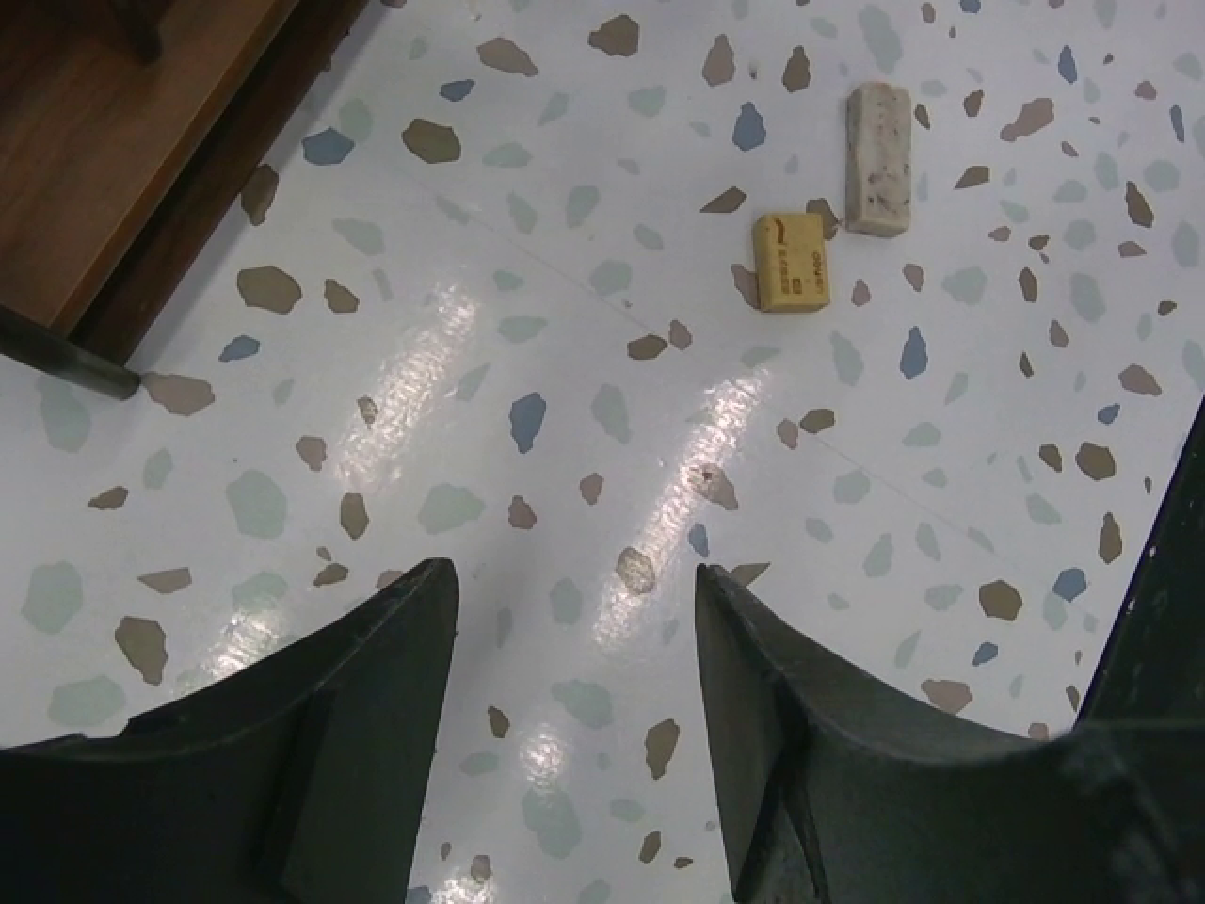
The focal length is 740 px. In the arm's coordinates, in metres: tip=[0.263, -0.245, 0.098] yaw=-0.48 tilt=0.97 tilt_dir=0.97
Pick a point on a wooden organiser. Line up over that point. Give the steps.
Wooden organiser: pixel (127, 151)
Going straight down, the gripper lands at: (534, 565)
Offset right in the image ≈ -0.105 m
Offset up in the image ≈ 0.101 m
Image right, in the arm's axes = (cos(yaw), sin(yaw)) = (cos(-0.48), sin(-0.48)) = (0.887, -0.462)
Image up, in the arm's axes = (-sin(yaw), cos(yaw)) = (0.462, 0.887)
Move = offset right × image right + offset up × image up = -0.105 × (0.887, -0.462) + 0.101 × (0.462, 0.887) = (-0.046, 0.138) m
Target = tip + move = (0.263, -0.245) + (-0.046, 0.138) = (0.217, -0.107) m
Distance to move = √((-0.046)² + 0.138²) = 0.145 m
Lined up already (within 0.02 m)? 0.145 ≥ 0.02, so no
